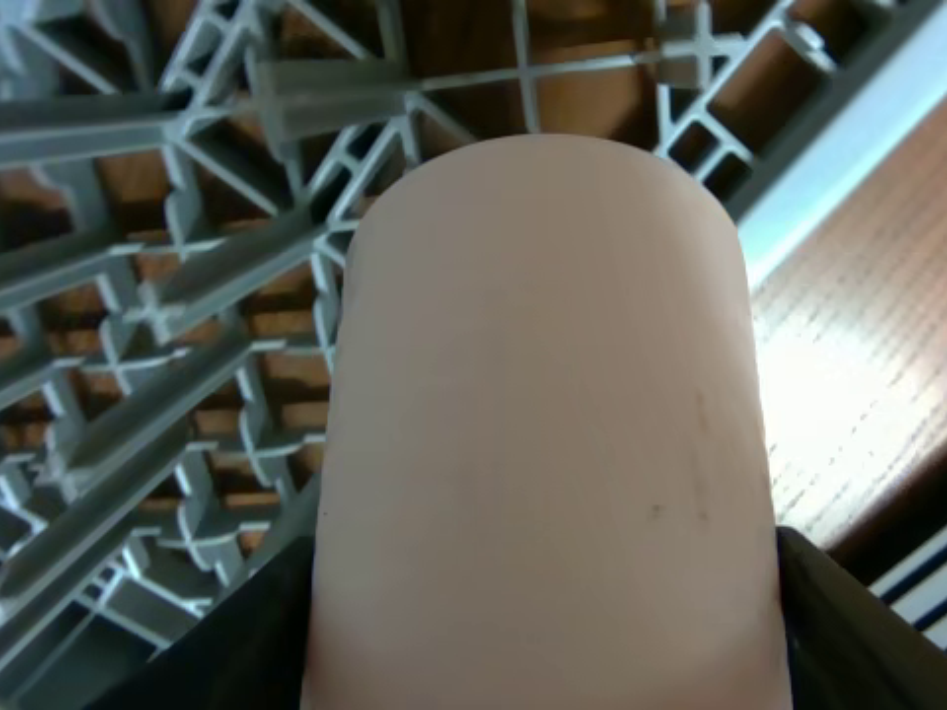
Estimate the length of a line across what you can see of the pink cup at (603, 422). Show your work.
True size ~ 5.7 cm
Edges: (328, 422), (762, 422)
Size in the image = 762 - 328 = 434 px
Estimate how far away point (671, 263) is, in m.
0.082
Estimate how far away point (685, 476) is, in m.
0.073
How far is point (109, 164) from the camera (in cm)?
20.5
